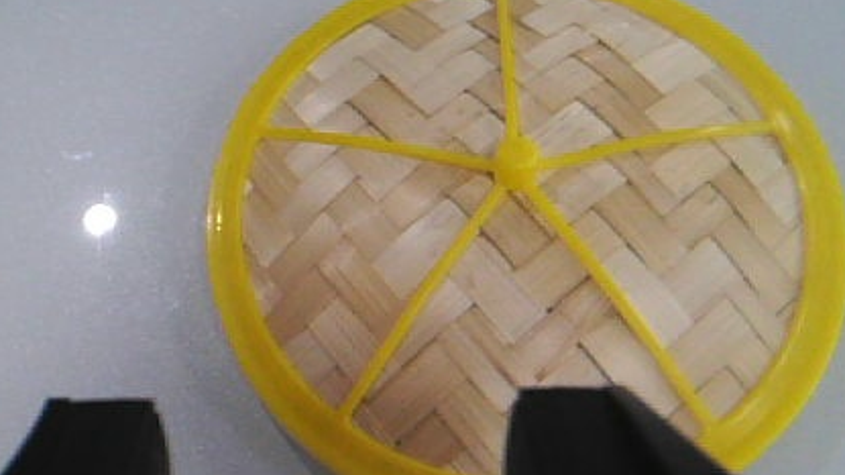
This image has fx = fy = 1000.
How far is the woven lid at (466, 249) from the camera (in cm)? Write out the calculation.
Actual size ~ 21.5 cm
Endpoints: (224, 315), (824, 154)
Size in the image = sqrt((824 - 224)**2 + (315 - 154)**2) = 621 px
Depth = focal length * actual size / size in the image = 1000 * 21.5 / 621 = 34.6 cm
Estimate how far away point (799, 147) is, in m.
0.35
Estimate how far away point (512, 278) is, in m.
0.32
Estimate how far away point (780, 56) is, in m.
0.40
